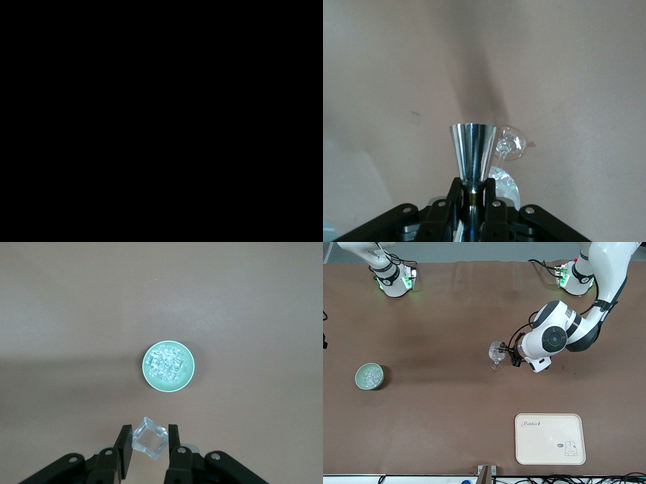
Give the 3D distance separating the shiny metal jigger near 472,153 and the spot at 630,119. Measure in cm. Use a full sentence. Taking depth into account, the shiny metal jigger near 472,153 and the spot at 630,119 are 26.2 cm apart.
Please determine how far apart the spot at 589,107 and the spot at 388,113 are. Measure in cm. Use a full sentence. Measured in 3D, the distance from the spot at 589,107 to the spot at 388,113 is 37.0 cm.
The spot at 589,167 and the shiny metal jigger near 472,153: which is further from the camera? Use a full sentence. Between the spot at 589,167 and the shiny metal jigger near 472,153, the more distant from the lens is the spot at 589,167.
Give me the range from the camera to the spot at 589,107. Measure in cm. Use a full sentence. The camera's distance to the spot at 589,107 comes out to 29.1 cm.
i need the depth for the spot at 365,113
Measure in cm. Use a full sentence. The estimated depth of the spot at 365,113 from the camera is 41.1 cm.
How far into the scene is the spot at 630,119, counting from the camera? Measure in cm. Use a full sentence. The spot at 630,119 appears at a camera distance of 28.3 cm.
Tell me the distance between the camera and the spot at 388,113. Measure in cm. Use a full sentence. Relative to the camera, the spot at 388,113 sits at a depth of 39.5 cm.
